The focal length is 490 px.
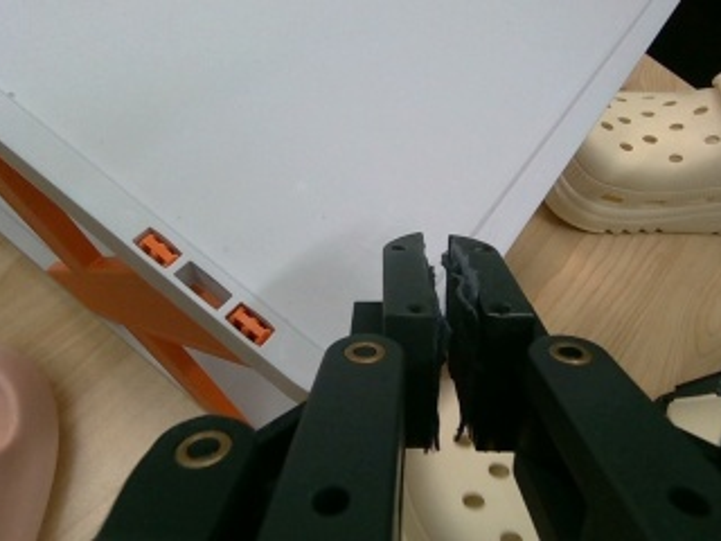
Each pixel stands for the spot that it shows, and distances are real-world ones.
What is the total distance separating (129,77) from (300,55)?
5.7 cm

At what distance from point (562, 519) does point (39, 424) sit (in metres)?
0.22

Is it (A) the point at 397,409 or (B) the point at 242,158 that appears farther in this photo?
(B) the point at 242,158

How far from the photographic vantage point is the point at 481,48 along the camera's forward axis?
193 millimetres

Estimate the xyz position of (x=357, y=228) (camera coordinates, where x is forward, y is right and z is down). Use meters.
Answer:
(0.153, -0.001, -0.013)

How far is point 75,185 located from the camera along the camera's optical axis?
11.5 centimetres

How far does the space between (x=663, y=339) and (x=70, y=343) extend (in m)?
0.37

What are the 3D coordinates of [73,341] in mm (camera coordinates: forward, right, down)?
(261, -149, 37)

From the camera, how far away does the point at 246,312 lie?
0.12 meters

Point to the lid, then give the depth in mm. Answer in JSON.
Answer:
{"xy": [305, 136], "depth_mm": 163}

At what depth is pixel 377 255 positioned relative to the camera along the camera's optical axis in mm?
150

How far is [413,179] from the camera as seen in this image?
166 millimetres

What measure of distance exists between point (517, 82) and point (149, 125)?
136 millimetres

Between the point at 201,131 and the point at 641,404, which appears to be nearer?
the point at 641,404

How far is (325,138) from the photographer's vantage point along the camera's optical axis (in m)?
0.17

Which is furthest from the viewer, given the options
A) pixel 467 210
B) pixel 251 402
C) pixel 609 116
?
pixel 609 116

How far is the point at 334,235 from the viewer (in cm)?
14.9

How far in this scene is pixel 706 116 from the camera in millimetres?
318
